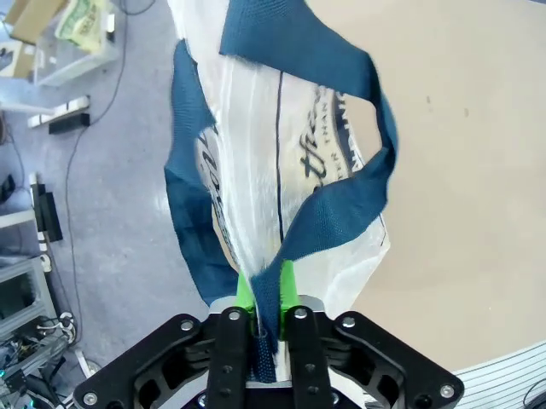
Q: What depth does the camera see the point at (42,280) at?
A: ~1.561 meters.
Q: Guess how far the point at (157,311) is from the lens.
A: ~1.520 meters.
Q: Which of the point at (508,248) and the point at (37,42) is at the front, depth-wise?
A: The point at (508,248).
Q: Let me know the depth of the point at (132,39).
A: ~1.298 meters.
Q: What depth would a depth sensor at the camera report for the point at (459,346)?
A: ~0.392 meters.
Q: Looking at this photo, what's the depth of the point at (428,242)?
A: ~0.378 meters.
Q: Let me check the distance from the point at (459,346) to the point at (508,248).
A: ~0.171 meters.
